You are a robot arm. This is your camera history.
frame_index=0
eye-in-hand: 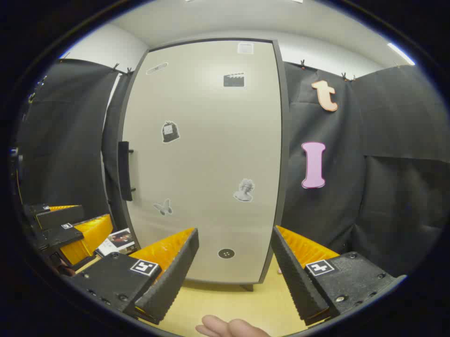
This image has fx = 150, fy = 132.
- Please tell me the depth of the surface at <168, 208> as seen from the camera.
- 28.7 cm
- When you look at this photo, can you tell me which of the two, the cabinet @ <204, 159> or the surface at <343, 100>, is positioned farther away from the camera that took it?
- the surface at <343, 100>
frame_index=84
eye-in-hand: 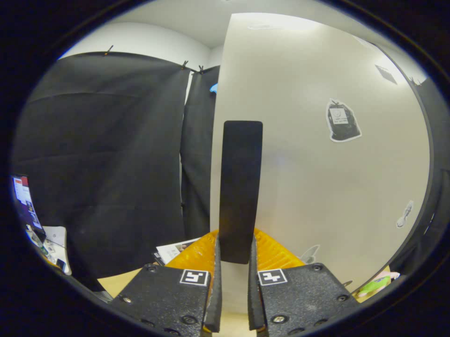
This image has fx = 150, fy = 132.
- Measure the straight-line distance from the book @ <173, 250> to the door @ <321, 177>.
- 61.7 cm
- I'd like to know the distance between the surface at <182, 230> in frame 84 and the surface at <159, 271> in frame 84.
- 106.9 cm
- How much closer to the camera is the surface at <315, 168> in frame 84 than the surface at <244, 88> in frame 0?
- 10.9 cm
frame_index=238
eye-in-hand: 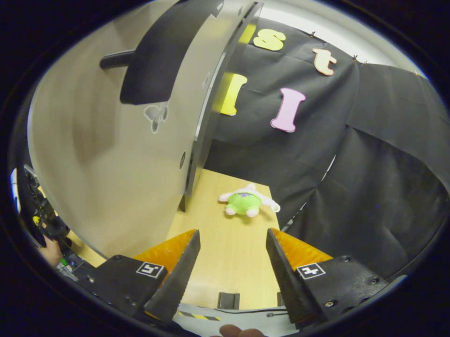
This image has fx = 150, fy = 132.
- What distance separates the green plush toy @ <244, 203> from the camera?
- 46.3 cm
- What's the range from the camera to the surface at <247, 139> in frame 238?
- 67.7 cm
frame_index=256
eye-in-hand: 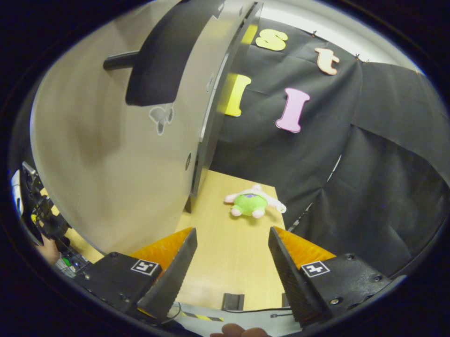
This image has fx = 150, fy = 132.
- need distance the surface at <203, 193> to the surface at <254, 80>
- 60.4 cm
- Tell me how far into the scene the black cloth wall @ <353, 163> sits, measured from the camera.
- 54.3 cm
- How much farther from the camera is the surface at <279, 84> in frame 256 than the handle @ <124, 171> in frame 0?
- 27.8 cm
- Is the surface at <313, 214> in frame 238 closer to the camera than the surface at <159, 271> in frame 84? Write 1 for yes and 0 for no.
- 0
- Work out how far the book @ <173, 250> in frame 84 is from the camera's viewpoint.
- 51.2 cm
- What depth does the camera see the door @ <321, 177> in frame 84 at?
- 13.2 cm
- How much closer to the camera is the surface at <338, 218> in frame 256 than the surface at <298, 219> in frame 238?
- 24.1 cm
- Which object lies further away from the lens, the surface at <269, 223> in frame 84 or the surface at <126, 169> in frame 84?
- the surface at <126, 169> in frame 84
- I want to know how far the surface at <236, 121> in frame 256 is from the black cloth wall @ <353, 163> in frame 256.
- 62.9 cm
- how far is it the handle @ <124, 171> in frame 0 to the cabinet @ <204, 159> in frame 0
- 18.5 cm
